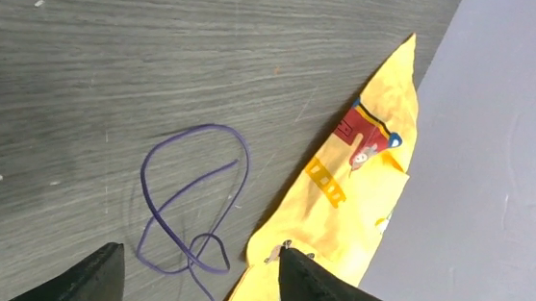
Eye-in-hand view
Checking alignment with the yellow cloth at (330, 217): does the arm go left or right?
Answer:
right
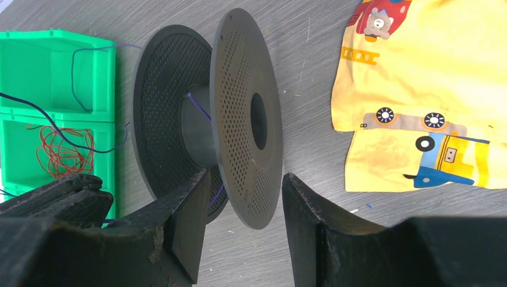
Checking alignment with the yellow cloth at (420, 89): does the arm go left or right?
Answer:
right
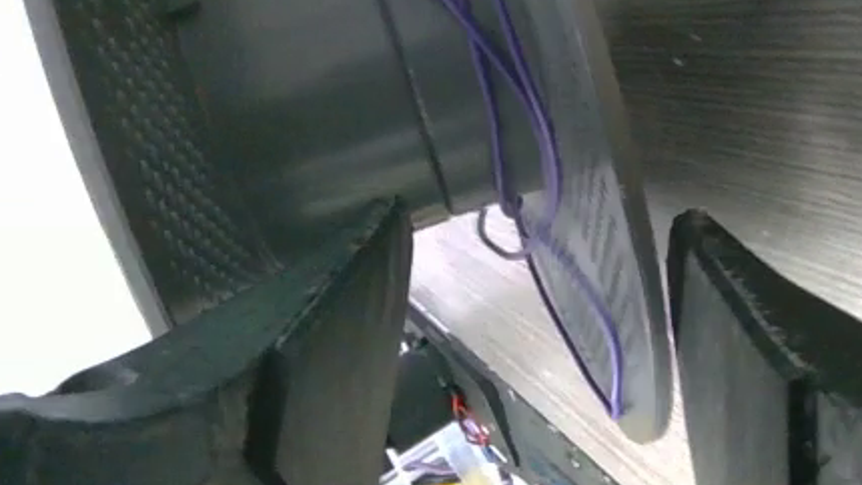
Checking alignment with the wide black plastic spool: does the arm go left or right?
Answer:
left
